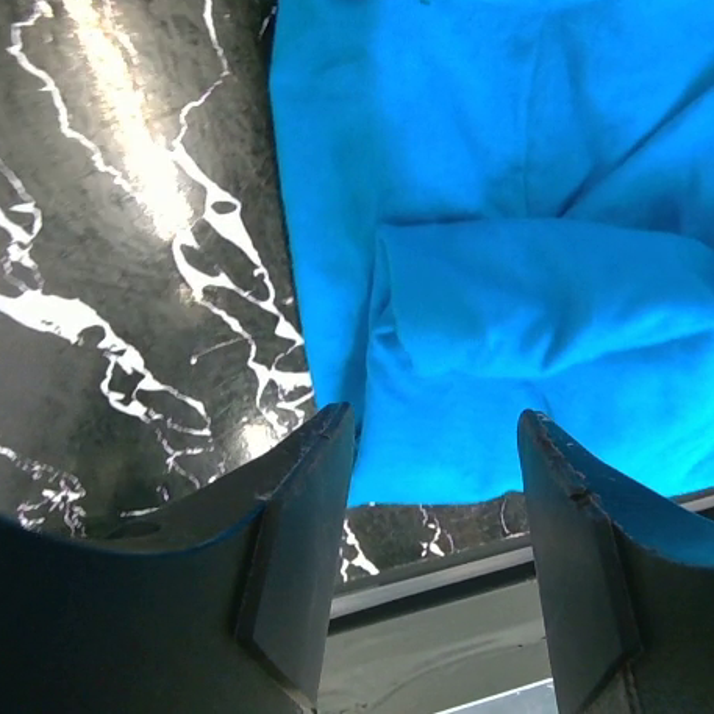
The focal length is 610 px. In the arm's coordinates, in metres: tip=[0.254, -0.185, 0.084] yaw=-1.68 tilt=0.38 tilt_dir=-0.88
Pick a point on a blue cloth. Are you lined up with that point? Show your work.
Blue cloth: at (596, 197)
Where the gripper would land: (411, 359)
Gap right in the image ≈ 0.068 m
Gap up in the image ≈ 0.031 m
Image right, in the arm's axes = (cos(yaw), sin(yaw)) = (cos(-1.68), sin(-1.68)) = (-0.109, -0.994)
Image up, in the arm's axes = (-sin(yaw), cos(yaw)) = (0.994, -0.109)
Move = gap right × image right + gap up × image up = 0.068 × (-0.109, -0.994) + 0.031 × (0.994, -0.109) = (0.023, -0.071) m
Goal = tip + move = (0.254, -0.185) + (0.023, -0.071) = (0.277, -0.256) m
Distance to move = √(0.023² + (-0.071)²) = 0.075 m
Lined up (within 0.02 m)? 0.075 ≥ 0.02, so no
